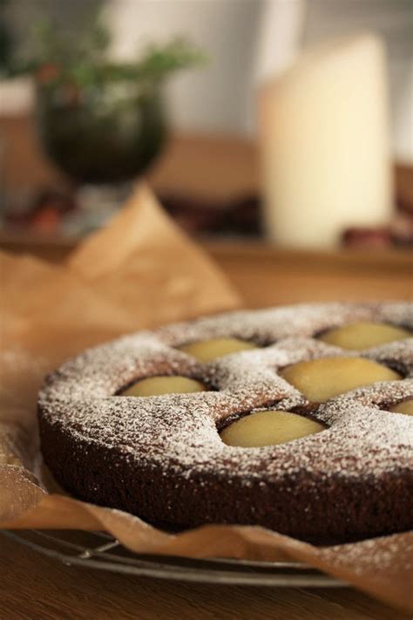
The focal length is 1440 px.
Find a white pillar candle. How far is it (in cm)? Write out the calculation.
Location: (327, 144)
Endpoints: (309, 247), (344, 39)
Span in pixels = √((344 - 309)² + (247 - 39)²) = 211 px
Real span ≈ 14.5 cm
Depth = focal length · real span / span in pixels = 1440 · 14.5 / 211 = 99.0 cm
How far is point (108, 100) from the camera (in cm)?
102.4
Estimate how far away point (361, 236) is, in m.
0.936
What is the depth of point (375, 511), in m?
0.599
